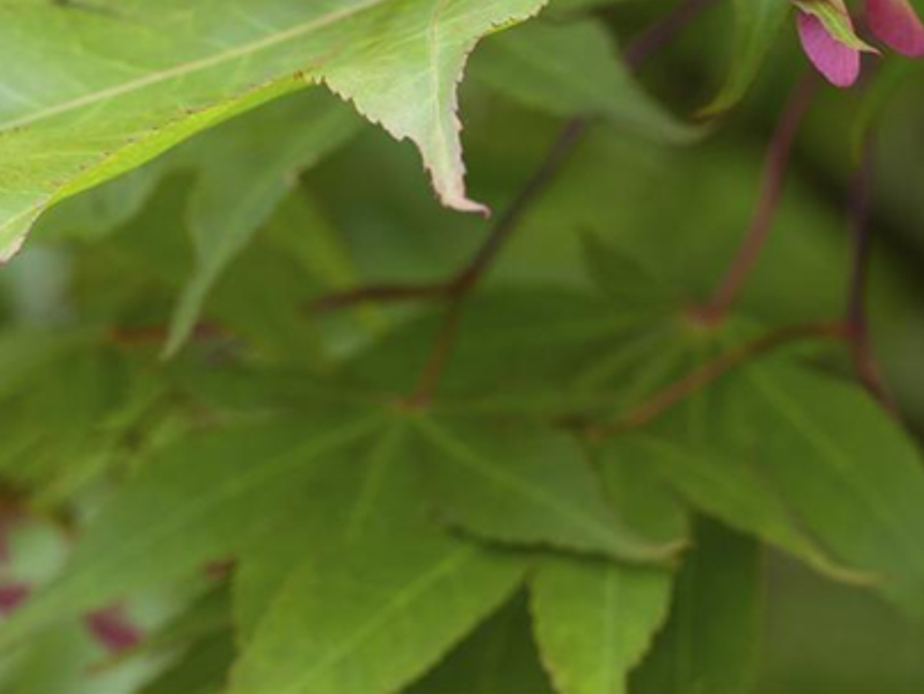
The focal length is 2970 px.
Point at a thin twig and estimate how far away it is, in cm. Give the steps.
Position in the image: (761, 205)
Edge pixels: (715, 324), (811, 73)
Span in pixels = √((811 − 715)² + (324 − 73)²) = 269 px
Actual span ≈ 4.2 cm
Depth = focal length × actual span ÷ span in pixels = 2970 × 4.2 ÷ 269 = 46.4 cm
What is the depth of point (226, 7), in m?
0.373
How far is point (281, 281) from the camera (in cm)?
46.3
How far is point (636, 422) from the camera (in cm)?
41.7
